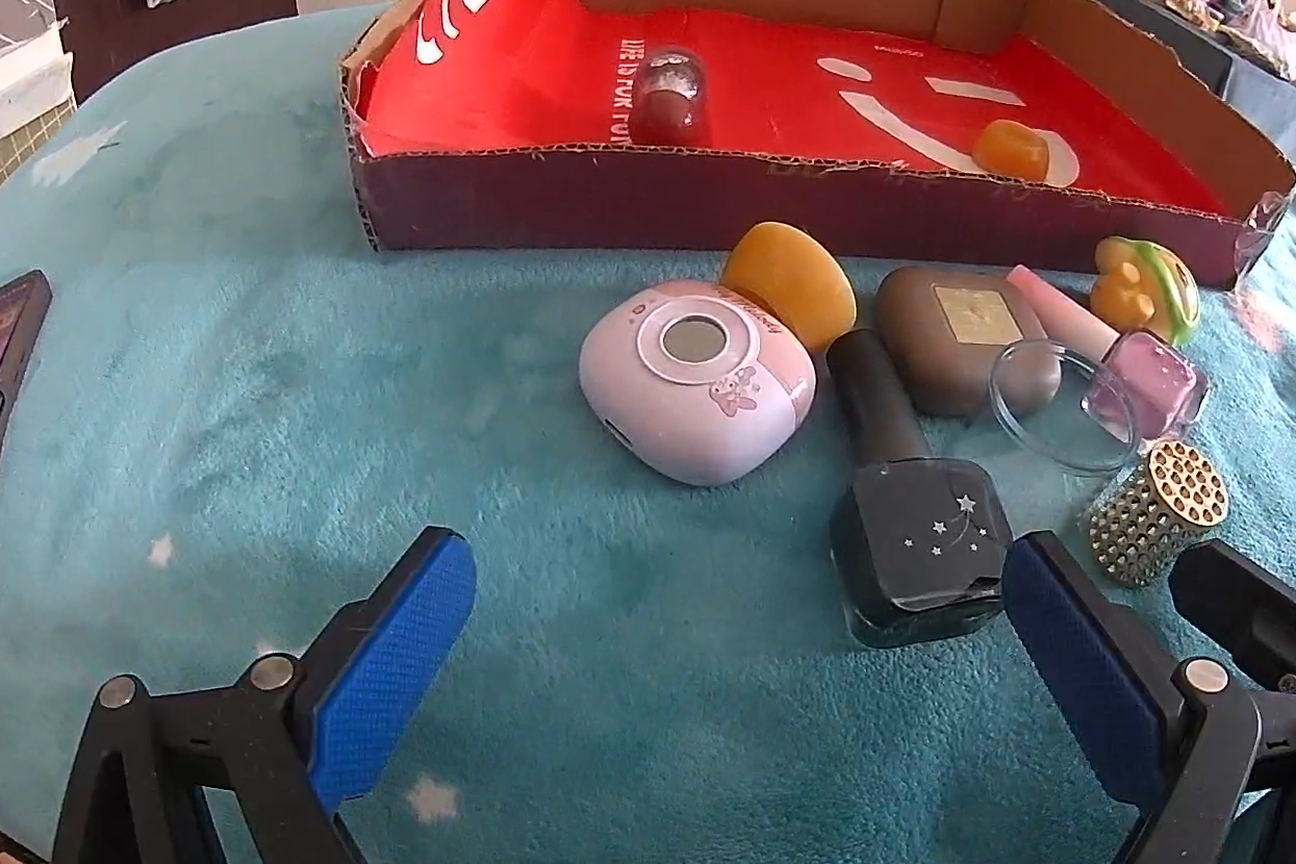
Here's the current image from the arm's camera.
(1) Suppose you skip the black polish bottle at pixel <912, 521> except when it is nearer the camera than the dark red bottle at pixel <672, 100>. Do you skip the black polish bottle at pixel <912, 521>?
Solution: no
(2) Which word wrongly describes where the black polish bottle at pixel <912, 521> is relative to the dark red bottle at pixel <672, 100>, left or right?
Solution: left
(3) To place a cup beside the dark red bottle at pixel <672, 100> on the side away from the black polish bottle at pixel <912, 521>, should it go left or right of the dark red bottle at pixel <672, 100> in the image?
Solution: left
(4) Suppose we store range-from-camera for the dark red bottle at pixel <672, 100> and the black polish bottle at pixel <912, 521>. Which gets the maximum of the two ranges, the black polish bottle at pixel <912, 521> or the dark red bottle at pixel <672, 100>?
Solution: the dark red bottle
